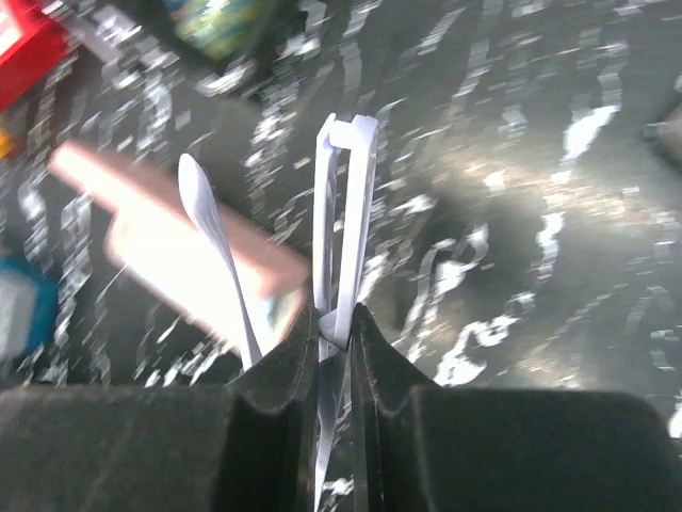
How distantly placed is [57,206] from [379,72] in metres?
0.301

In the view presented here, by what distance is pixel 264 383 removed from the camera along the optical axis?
7.9cm

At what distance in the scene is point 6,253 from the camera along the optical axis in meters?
0.390

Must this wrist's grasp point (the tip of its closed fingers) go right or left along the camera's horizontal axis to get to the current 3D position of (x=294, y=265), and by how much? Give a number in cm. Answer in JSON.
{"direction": "left", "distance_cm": 2.8}

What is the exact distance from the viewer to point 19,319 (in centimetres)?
35.2

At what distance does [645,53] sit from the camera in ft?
0.698

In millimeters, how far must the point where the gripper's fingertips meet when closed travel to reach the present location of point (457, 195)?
138

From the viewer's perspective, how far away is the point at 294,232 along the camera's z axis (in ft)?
0.952

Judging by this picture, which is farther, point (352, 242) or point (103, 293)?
point (103, 293)

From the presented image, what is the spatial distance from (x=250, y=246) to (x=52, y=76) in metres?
0.259

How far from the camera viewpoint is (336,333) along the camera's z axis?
12.2cm

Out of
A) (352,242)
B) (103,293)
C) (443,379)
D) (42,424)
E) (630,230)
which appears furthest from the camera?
(103,293)

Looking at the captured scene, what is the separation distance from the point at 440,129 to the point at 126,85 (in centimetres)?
24.5

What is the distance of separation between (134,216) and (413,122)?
17.1cm

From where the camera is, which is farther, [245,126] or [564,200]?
[245,126]

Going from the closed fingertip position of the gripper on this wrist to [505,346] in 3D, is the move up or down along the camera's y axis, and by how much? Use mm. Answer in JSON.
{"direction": "down", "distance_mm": 32}

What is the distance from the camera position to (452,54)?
0.797ft

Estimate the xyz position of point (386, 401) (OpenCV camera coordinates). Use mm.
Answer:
(7, 23, 67)

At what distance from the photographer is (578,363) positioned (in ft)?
0.791

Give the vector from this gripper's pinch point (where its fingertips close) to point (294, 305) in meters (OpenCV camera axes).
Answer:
(-0.030, 0.011, 0.132)

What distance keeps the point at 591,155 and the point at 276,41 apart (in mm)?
202

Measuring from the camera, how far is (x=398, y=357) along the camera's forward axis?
0.095m

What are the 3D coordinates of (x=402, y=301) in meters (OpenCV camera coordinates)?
(0.039, 0.027, 0.271)

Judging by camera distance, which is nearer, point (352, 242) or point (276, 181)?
point (352, 242)

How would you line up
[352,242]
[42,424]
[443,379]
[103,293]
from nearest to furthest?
[42,424]
[352,242]
[443,379]
[103,293]

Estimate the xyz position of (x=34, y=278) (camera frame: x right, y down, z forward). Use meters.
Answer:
(-0.276, 0.017, 0.372)

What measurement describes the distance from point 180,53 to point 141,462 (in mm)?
283
